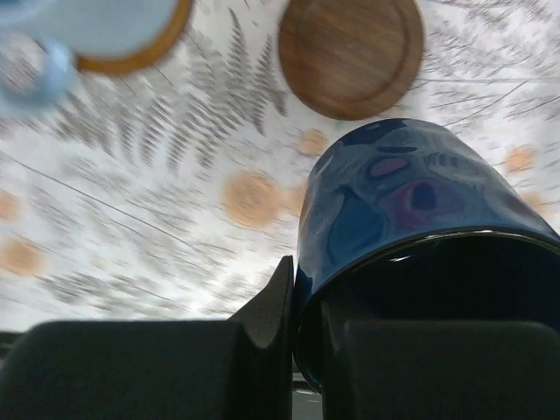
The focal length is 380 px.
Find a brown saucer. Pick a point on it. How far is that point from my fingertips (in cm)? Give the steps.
Where the fingertips would meet: at (310, 261), depth ≈ 14.9 cm
Brown saucer: at (351, 41), depth ≈ 22.9 cm
Ahead = object depth - fingertip depth = 22.9 - 14.9 = 8.0 cm
Right of the fingertips ≈ 2.4 cm
Down from the fingertips ≈ -12.4 cm
Total distance = √(ahead² + right² + down²) = √(8.0² + 2.4² + (-12.4)²) = 15.0 cm
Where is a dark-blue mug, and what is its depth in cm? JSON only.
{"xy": [423, 235], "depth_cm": 9.0}
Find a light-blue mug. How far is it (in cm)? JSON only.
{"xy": [91, 28], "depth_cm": 19.4}
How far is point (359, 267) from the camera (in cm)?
9.5
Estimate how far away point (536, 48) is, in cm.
23.4
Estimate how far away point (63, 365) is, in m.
0.032
